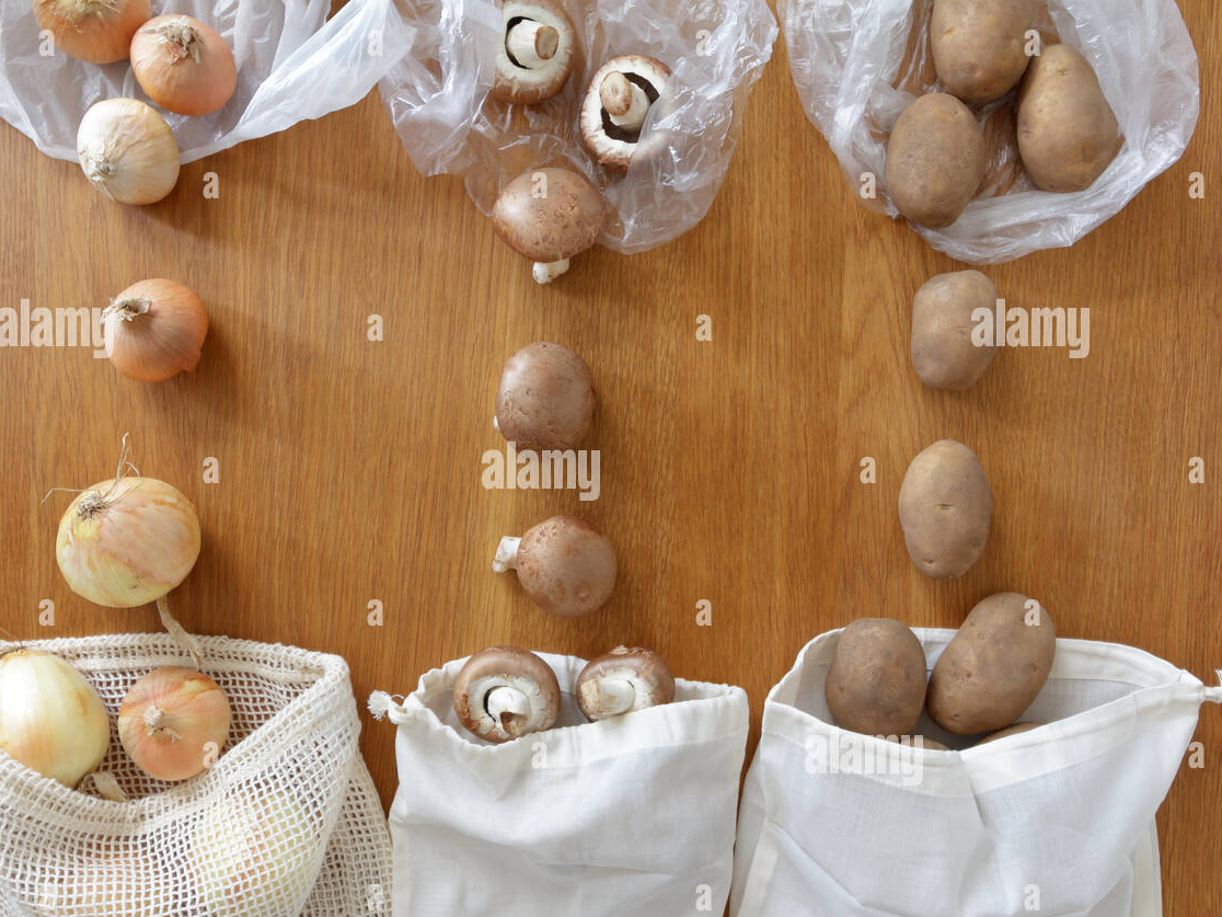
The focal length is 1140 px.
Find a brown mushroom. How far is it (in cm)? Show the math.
Location: (561, 565)
Endpoints: (498, 545), (613, 583)
Span in the image = √((613 − 498)² + (583 − 545)²) = 121 px
True span ≈ 6.5 cm
Depth = focal length × true span ÷ span in the image = 1140 × 6.5 ÷ 121 = 61.2 cm
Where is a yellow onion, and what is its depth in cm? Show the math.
Location: (127, 540)
Endpoints: (57, 565), (198, 518)
Span in the image = √((198 − 57)² + (565 − 518)²) = 149 px
True span ≈ 7.9 cm
Depth = focal length × true span ÷ span in the image = 1140 × 7.9 ÷ 149 = 60.4 cm
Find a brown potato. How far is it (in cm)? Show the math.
Location: (1065, 122)
Endpoints: (1055, 46), (1072, 190)
Span in the image = √((1072 − 1055)² + (190 − 46)²) = 145 px
True span ≈ 7.7 cm
Depth = focal length × true span ÷ span in the image = 1140 × 7.7 ÷ 145 = 60.5 cm
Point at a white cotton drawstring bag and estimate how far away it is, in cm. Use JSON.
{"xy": [137, 848], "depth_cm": 62.1}
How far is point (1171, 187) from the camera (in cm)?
64.6
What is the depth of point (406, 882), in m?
0.638
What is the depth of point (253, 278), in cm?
64.5
